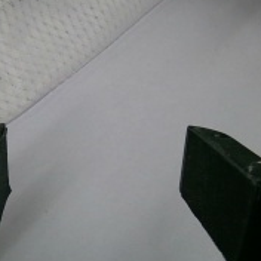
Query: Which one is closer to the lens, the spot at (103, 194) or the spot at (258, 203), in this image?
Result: spot at (258, 203)
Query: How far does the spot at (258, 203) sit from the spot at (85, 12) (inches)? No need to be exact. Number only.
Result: 7
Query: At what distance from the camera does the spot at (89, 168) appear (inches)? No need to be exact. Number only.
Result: 6
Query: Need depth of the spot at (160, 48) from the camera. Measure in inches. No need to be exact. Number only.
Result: 9
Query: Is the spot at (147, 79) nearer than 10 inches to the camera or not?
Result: yes
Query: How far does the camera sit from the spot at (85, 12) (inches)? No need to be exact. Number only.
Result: 8
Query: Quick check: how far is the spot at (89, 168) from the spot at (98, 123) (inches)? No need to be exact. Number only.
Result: 1
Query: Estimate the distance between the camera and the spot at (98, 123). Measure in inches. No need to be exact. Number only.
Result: 7
